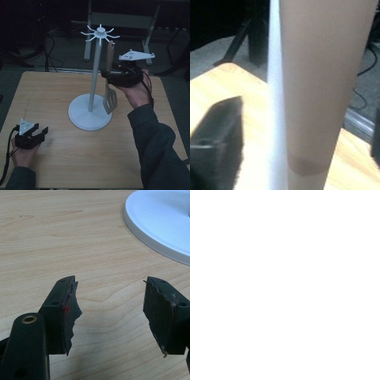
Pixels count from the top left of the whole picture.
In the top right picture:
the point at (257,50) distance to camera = 63.7 inches
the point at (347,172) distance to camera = 17.8 inches
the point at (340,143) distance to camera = 19.5 inches
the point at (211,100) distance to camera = 22.4 inches
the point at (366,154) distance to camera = 18.9 inches
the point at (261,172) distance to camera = 17.5 inches
